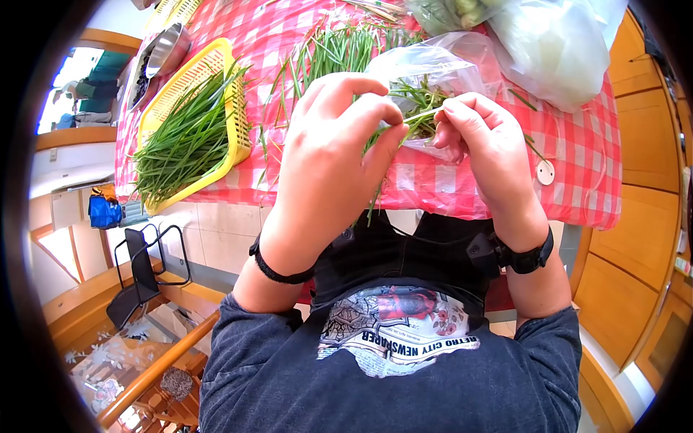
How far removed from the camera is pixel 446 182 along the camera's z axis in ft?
0.973

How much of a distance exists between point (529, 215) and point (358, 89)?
0.188 meters

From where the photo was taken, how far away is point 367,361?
212 mm

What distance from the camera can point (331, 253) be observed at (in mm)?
485

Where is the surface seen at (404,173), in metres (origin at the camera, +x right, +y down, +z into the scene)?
(0.048, -0.058, 0.298)

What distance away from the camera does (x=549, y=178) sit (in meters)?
0.266

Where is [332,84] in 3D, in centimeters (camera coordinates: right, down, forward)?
(-2.5, -9.2, 13.4)

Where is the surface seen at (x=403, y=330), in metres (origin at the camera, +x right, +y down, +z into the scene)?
(0.047, 0.156, 0.270)

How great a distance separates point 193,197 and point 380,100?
0.460m

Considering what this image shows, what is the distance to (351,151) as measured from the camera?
138 mm

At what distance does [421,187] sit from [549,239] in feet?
0.611

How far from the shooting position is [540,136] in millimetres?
258

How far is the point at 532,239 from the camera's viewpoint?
182 millimetres

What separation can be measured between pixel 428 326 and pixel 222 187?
414 mm

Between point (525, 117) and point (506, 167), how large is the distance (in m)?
0.206

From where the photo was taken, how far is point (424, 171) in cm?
29.8

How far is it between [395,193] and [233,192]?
0.911 feet

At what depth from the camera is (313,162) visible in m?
0.137
